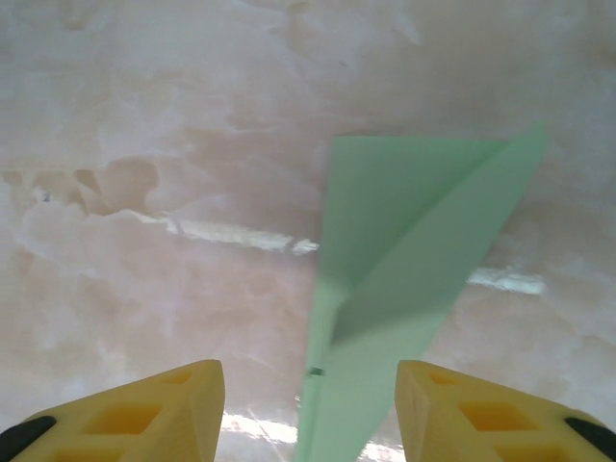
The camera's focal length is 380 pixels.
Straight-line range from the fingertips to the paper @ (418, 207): 94 millimetres.
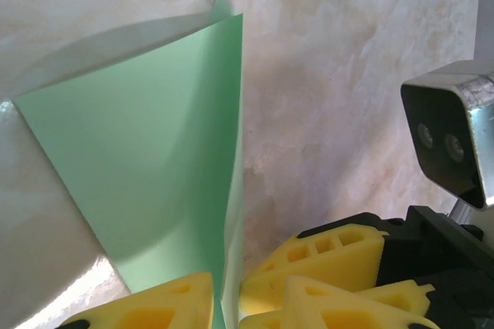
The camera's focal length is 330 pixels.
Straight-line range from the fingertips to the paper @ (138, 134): 58 millimetres.
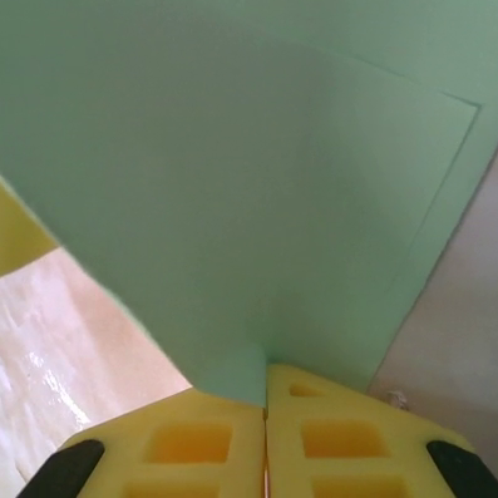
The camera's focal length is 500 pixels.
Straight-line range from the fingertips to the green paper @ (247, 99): 54 millimetres.
